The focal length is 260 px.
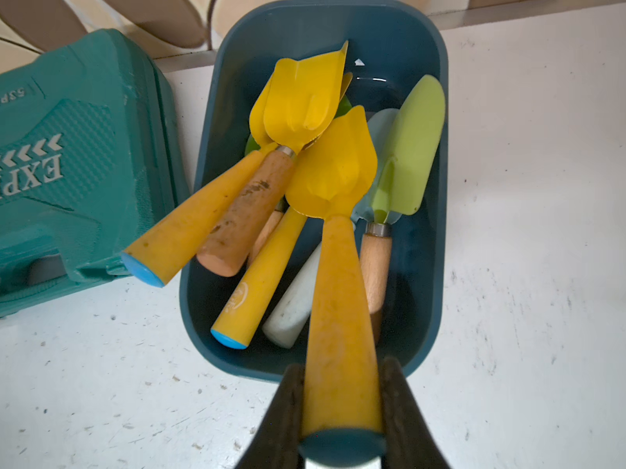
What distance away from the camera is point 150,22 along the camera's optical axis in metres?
0.26

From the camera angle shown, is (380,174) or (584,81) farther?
(584,81)

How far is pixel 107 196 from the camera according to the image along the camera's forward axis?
0.21 meters

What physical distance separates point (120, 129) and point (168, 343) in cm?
16.9

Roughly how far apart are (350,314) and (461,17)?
0.987 feet

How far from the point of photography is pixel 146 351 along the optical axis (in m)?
0.25

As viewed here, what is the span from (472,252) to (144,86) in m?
0.30

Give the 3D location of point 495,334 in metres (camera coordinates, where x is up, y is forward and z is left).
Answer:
(-0.075, 0.200, -0.147)

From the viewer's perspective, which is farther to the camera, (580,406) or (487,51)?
(487,51)

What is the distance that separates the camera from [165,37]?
27.0 centimetres

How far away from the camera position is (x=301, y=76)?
0.19 metres

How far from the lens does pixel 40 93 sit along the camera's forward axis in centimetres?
23.4

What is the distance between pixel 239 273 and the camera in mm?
212

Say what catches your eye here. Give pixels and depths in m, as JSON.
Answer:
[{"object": "storage box", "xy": [423, 308], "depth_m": 0.163}, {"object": "yellow shovel", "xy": [333, 170], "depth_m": 0.174}]

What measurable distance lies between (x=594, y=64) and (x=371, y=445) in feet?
1.13

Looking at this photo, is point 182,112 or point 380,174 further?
point 182,112

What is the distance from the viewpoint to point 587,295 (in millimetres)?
191

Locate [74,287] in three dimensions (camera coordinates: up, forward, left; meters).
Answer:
(-0.038, 0.227, 0.187)
